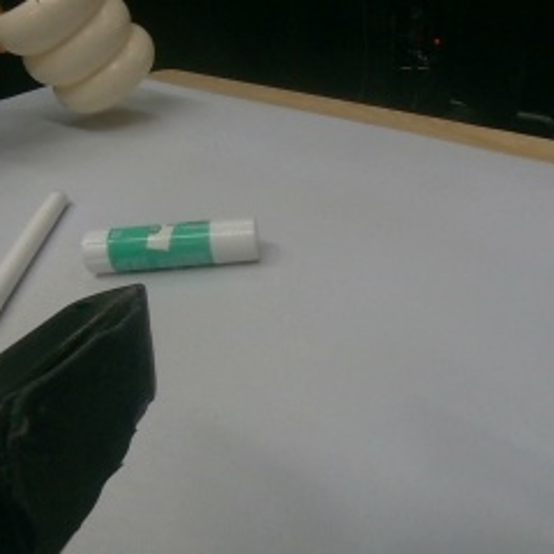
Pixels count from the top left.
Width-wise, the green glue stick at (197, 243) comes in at 23 millimetres.
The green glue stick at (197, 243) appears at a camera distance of 280 millimetres.
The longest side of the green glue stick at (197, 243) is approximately 94 millimetres.
